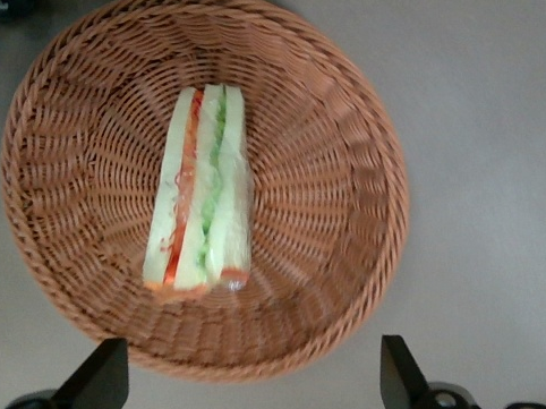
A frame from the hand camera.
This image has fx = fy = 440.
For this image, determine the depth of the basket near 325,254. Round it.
36 centimetres.
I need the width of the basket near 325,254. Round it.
29 centimetres.
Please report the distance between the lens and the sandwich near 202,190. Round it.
27 centimetres.
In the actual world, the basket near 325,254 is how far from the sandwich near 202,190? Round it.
13 centimetres.
